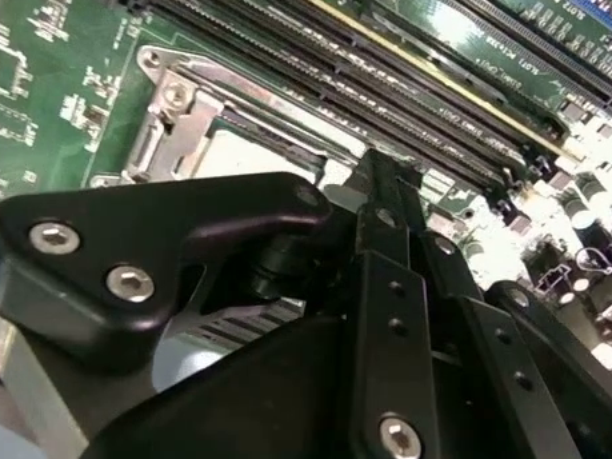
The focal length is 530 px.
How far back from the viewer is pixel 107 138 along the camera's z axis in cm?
19.3

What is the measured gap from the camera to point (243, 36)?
16.6 centimetres

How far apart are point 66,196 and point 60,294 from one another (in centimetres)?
2.0

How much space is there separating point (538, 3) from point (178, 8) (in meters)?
0.110

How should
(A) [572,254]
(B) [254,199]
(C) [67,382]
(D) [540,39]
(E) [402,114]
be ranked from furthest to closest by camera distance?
1. (A) [572,254]
2. (E) [402,114]
3. (D) [540,39]
4. (B) [254,199]
5. (C) [67,382]

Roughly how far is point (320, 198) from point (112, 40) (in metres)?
0.103

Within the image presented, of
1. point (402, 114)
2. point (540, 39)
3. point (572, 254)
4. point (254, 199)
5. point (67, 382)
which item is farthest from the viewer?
point (572, 254)

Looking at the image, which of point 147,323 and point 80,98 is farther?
point 80,98

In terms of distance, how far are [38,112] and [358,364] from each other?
6.54 inches

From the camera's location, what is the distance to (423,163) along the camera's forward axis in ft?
0.613

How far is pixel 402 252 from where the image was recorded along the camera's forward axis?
110 millimetres

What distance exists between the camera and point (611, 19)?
145mm

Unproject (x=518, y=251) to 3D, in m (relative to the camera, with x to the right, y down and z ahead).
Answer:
(0.086, 0.009, 0.208)

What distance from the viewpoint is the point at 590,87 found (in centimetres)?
15.7

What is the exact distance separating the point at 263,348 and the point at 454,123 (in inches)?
5.02

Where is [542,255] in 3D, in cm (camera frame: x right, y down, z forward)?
(9.5, 1.0, 20.6)

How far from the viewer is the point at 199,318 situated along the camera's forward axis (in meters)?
0.101

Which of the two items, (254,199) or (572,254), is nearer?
(254,199)

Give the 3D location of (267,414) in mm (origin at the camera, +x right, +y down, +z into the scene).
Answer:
(-5, 23, 68)

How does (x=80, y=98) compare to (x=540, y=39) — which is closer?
(x=540, y=39)

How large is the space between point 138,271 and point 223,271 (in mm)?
31

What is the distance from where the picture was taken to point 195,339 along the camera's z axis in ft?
0.814

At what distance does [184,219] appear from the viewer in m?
0.089
